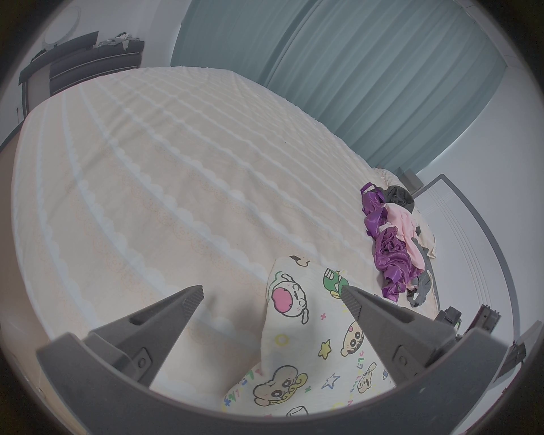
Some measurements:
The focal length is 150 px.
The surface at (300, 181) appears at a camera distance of 33.5 centimeters.
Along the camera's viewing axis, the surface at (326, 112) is 110.5 centimeters out.
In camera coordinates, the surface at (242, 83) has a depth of 70.9 centimeters.
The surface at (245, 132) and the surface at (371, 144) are 134.5 centimeters apart.
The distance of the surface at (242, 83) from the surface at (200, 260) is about 105.5 centimeters.
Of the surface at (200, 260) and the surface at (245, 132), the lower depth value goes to the surface at (200, 260).
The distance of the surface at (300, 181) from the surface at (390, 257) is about 30.0 centimeters.
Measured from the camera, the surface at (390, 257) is 30.2 centimeters away.
